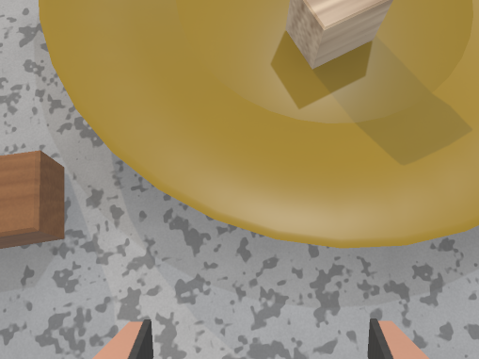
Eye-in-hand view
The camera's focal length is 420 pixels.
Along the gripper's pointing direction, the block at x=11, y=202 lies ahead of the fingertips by 2.2 cm.
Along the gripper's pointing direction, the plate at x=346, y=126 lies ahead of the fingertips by 6.0 cm.
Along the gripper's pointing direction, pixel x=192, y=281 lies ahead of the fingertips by 3.0 cm.
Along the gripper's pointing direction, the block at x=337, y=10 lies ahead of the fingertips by 5.5 cm.
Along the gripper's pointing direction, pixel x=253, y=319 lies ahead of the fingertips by 2.4 cm.
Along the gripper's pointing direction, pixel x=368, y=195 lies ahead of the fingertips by 3.3 cm.
